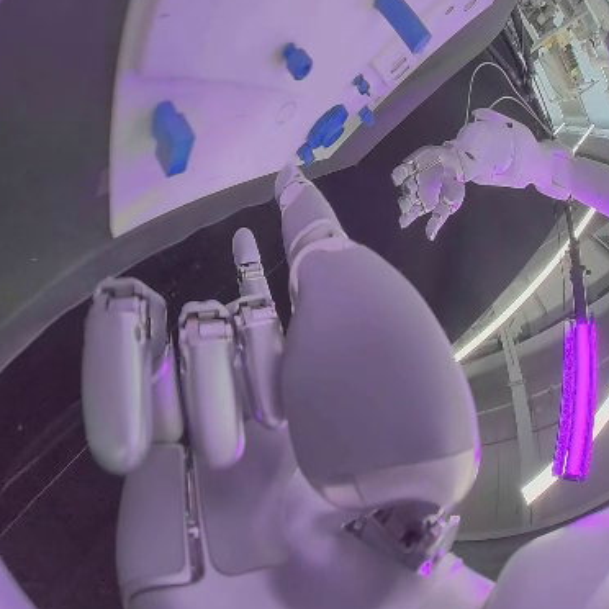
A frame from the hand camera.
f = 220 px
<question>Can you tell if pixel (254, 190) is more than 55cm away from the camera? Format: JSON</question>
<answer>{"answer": false}</answer>
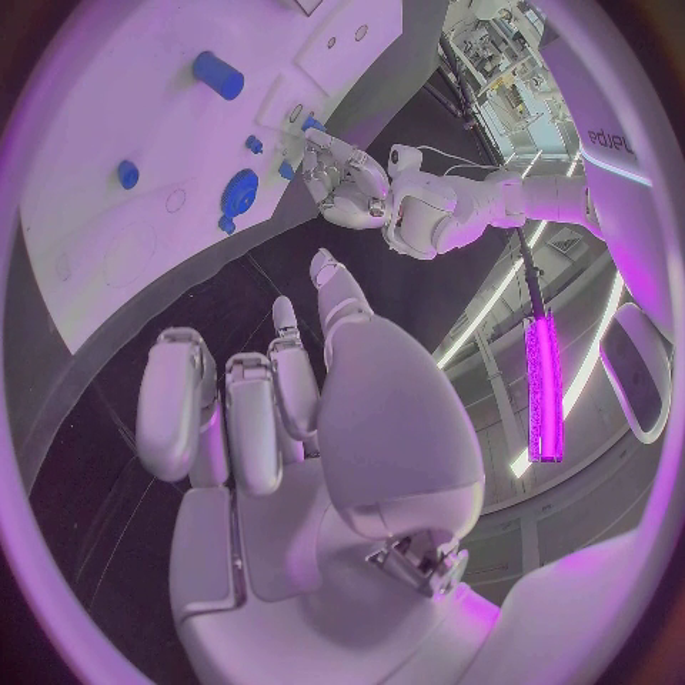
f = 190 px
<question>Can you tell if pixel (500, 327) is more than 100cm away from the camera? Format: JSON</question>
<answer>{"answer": true}</answer>
